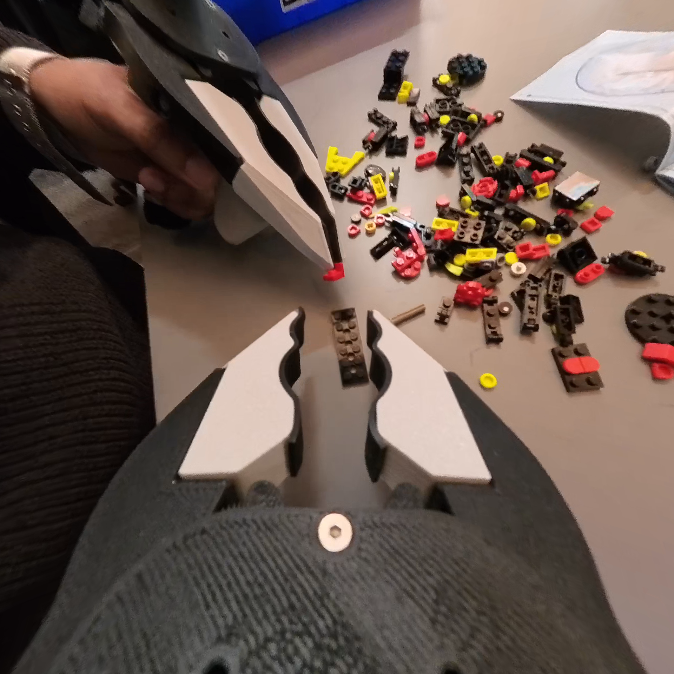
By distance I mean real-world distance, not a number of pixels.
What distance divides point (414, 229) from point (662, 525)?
0.19 m

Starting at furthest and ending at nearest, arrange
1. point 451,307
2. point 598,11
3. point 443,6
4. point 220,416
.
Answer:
point 443,6
point 598,11
point 451,307
point 220,416

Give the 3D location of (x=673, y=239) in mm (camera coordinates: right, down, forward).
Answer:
(197, -57, 165)

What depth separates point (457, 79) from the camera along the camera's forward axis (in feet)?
0.77

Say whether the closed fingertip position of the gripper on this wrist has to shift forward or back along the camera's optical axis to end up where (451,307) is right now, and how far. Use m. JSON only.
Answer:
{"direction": "forward", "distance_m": 0.020}

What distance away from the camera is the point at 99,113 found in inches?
5.87

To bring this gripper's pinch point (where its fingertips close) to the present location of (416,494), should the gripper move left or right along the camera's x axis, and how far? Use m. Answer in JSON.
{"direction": "right", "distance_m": 0.016}

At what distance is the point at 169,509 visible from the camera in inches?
2.22

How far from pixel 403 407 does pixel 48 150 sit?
0.24 metres

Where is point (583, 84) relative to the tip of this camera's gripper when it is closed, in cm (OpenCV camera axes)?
(17.3, -16.3, 4.6)

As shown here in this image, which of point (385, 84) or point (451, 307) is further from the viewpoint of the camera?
point (385, 84)

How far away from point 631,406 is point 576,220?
11.5 centimetres

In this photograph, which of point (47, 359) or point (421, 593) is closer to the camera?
point (421, 593)

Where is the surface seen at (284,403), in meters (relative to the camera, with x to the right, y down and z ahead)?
(-0.015, 0.019, 0.080)

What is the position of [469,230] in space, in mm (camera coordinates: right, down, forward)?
(85, -68, 181)

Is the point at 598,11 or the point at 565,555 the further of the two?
the point at 598,11

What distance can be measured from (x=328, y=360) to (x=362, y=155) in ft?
0.55

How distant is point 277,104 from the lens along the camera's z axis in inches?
6.47

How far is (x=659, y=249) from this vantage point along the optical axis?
16.5 cm

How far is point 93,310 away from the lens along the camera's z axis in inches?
6.82

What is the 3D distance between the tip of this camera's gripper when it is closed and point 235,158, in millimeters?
84

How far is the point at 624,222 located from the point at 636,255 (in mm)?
33

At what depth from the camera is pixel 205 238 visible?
0.746 ft

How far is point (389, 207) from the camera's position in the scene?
0.20 meters

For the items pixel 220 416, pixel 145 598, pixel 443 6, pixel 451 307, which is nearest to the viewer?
pixel 145 598

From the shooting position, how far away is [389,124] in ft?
0.75

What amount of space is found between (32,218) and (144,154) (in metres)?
0.18
